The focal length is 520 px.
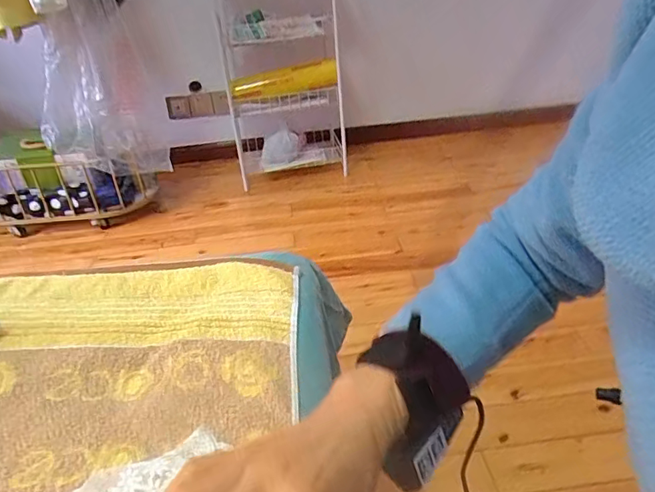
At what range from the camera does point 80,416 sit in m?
0.44

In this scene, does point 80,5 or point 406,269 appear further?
point 406,269

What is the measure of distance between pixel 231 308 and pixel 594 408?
0.78 meters

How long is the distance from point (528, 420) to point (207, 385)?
0.73 meters

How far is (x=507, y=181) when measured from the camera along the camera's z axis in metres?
1.81

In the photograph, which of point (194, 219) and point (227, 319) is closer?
point (227, 319)

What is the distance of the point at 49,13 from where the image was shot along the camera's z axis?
3.748 ft

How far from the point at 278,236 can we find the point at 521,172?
906mm

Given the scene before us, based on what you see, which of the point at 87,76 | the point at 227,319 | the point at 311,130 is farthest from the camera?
the point at 311,130

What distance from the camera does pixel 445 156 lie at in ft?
6.14

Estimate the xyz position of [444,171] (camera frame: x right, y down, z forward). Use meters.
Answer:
(0.407, -0.260, 1.797)

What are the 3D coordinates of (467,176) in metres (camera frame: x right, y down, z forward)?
(0.485, -0.241, 1.784)

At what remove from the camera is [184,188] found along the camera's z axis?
1825 mm

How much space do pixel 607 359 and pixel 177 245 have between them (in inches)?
45.86

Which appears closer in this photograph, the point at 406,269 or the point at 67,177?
the point at 406,269

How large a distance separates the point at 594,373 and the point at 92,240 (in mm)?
1435

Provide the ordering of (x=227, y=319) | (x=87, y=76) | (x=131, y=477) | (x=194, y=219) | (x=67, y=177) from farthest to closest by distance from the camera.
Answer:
(x=194, y=219) → (x=67, y=177) → (x=87, y=76) → (x=227, y=319) → (x=131, y=477)

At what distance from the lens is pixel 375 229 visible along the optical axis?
1.59 m

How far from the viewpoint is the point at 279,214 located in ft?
5.58

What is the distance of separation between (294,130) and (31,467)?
1.57 metres

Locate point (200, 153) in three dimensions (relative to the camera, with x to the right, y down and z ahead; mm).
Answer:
(-490, -358, 1993)

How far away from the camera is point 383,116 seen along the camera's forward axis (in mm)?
2062

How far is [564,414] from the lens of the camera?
0.97m
